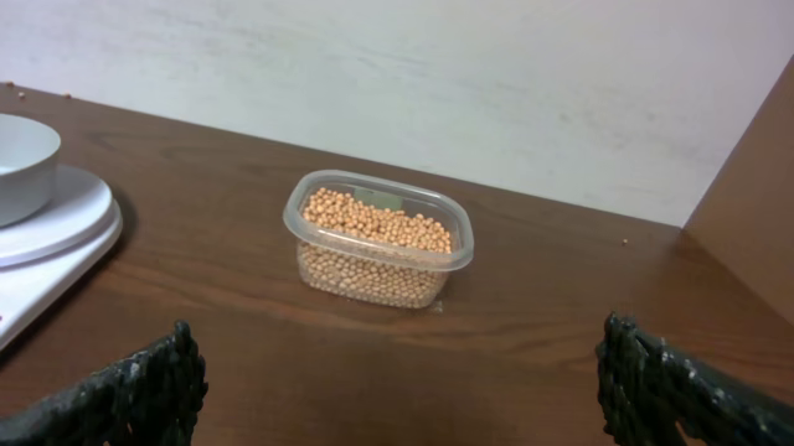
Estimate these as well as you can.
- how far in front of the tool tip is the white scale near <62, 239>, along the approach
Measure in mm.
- Around 175mm forward.
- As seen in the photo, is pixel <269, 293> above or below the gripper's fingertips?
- In the photo, pixel <269, 293> is above the gripper's fingertips.
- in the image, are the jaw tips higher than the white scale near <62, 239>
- No.
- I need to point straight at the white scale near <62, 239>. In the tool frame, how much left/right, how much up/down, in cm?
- It's 23.3cm to the left and 5.7cm down in the gripper's frame.
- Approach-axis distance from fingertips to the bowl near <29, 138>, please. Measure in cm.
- It's 22.3cm.
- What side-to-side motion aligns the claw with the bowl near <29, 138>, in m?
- It comes to 0.274m to the left.
